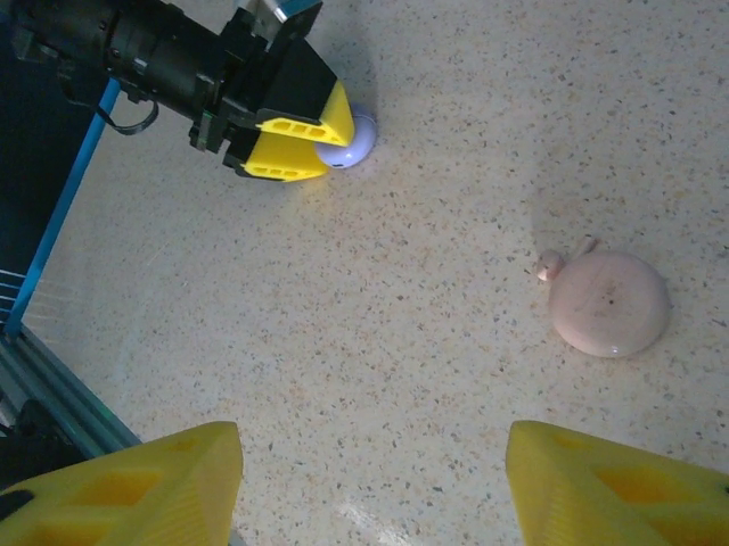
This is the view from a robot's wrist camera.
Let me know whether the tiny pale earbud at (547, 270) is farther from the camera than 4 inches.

Yes.

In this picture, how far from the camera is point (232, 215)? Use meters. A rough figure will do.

0.40

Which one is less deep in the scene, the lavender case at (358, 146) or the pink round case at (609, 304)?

pink round case

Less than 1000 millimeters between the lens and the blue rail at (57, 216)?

Yes.

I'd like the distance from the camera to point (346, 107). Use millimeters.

295

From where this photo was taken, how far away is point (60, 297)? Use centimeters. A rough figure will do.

56

